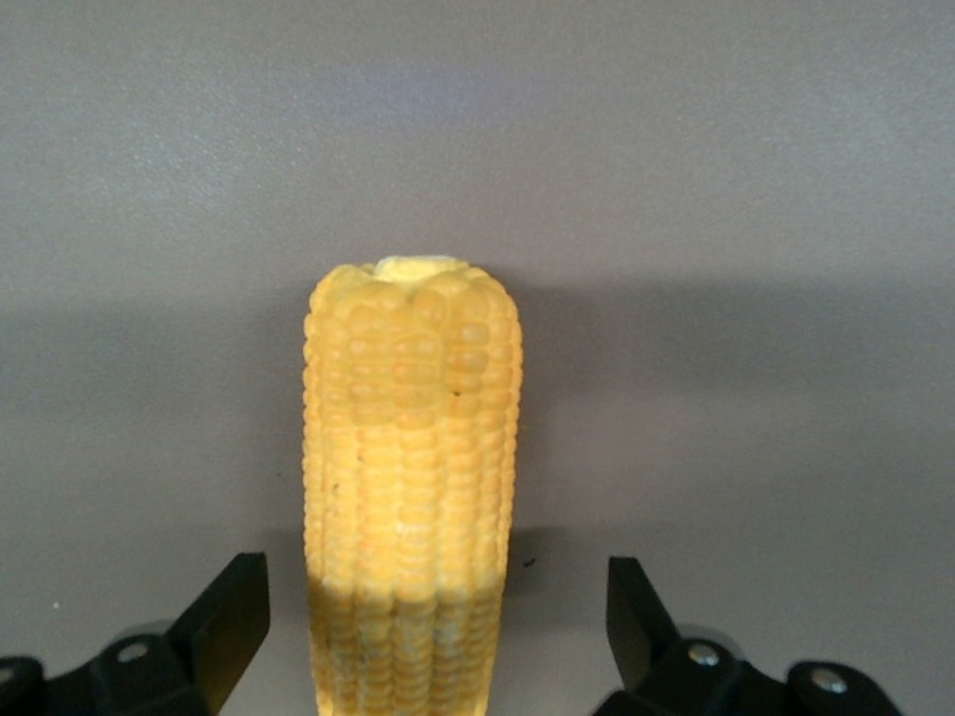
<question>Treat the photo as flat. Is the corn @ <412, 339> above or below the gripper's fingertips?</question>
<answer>above</answer>
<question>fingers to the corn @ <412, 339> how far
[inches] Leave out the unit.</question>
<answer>3.2</answer>
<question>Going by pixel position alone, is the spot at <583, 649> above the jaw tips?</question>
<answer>no</answer>
